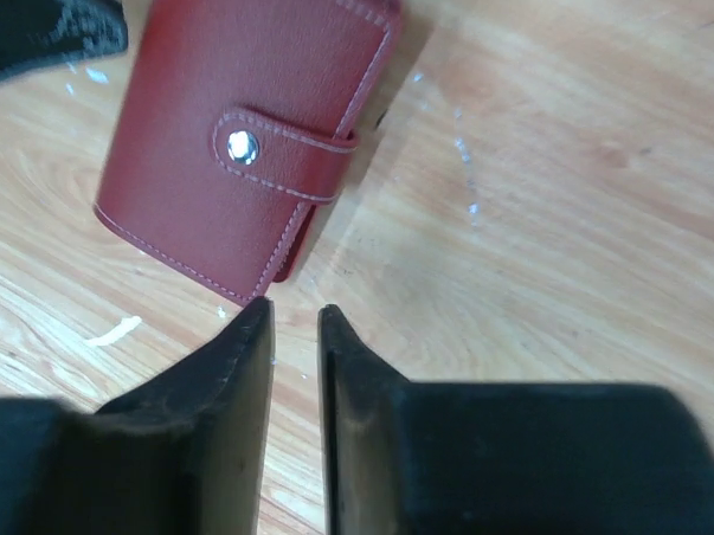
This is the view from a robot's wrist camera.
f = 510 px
> If the metal snap were knocked straight sideways toward the farther of the photo's left and right edges, which edge would it head for, left or right?
right
> Swinging the camera to the right, is the metal snap lost from view earlier or later than the middle of the current shot?
earlier
